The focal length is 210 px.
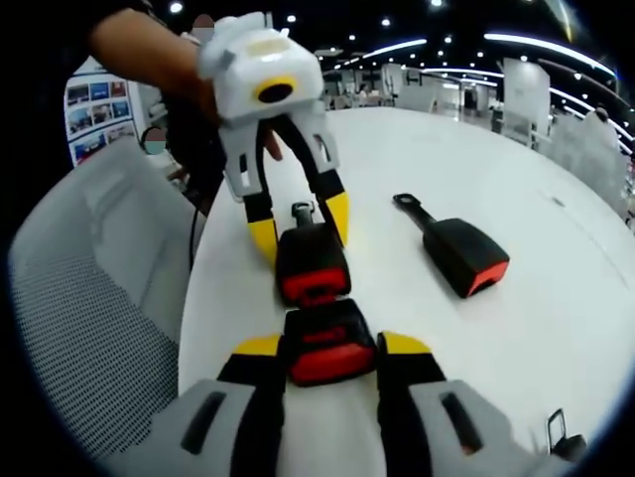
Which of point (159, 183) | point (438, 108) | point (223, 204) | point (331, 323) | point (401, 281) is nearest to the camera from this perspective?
point (331, 323)

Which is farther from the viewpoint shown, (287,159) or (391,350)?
(287,159)

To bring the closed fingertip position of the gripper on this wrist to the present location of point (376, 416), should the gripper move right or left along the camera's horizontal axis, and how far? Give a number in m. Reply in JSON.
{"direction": "right", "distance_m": 0.025}

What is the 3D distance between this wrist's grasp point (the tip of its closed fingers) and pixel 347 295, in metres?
0.038

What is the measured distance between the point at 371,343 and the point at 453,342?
63mm

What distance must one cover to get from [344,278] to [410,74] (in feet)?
21.998

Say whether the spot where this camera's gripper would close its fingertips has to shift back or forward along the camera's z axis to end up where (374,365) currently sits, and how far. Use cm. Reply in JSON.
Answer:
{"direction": "back", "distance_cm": 2.7}

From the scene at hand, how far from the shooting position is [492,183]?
0.274 m

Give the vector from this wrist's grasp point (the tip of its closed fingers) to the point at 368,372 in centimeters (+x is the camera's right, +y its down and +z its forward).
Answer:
(2.1, 1.1, -2.5)

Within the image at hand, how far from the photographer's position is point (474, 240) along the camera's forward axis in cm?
13.6

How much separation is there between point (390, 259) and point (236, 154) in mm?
154

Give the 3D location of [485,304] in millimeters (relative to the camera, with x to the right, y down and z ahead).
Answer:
(126, 48, 122)

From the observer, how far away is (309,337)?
0.336 ft

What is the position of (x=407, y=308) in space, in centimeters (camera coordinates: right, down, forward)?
(5.9, 4.6, 13.6)

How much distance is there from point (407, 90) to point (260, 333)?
6.121 feet

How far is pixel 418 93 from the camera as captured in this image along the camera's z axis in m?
1.171

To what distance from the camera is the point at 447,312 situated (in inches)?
4.98

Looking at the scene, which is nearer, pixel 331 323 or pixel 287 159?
pixel 331 323

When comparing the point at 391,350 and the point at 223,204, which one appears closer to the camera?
the point at 391,350

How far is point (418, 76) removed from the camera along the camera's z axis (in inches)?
158.83

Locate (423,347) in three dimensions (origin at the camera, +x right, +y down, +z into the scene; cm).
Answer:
(4.7, 5.0, 8.4)

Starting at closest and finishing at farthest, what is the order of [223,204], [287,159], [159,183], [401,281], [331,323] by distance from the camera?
[331,323] < [401,281] < [159,183] < [223,204] < [287,159]

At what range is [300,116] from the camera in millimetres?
146

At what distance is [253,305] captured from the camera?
154 millimetres

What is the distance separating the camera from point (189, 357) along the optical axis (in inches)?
4.64

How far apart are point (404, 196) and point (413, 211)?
0.115 ft

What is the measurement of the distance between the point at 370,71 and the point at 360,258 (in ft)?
21.755
